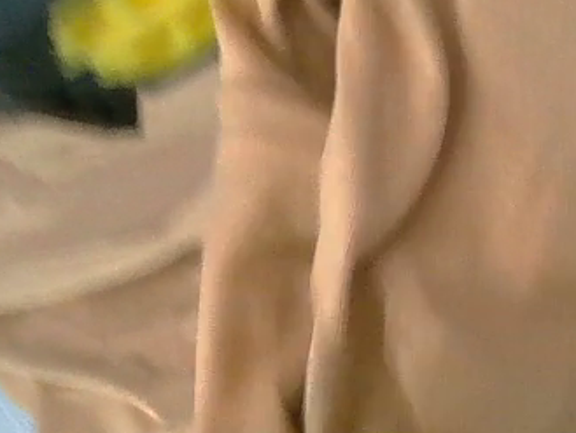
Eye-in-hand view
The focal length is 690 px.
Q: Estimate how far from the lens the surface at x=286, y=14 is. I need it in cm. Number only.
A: 12.0
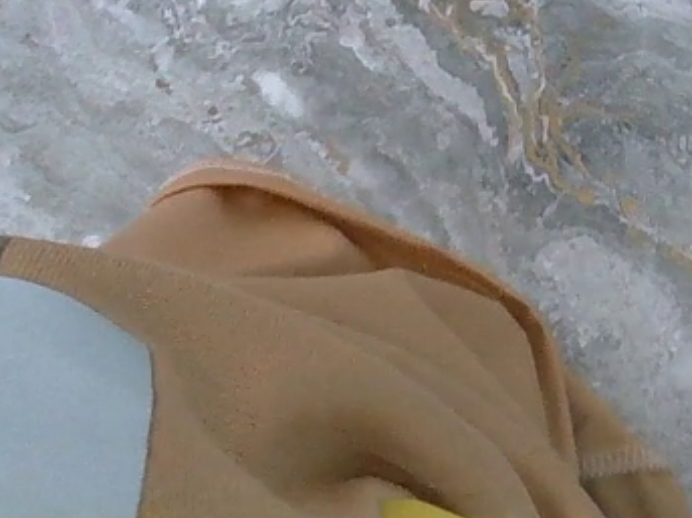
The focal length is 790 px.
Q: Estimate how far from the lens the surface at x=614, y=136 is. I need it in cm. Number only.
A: 28.3
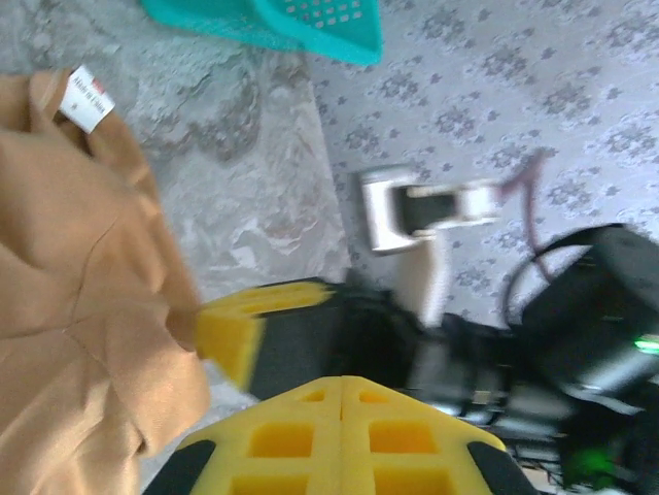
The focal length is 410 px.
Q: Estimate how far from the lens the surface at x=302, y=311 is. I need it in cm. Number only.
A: 17.5
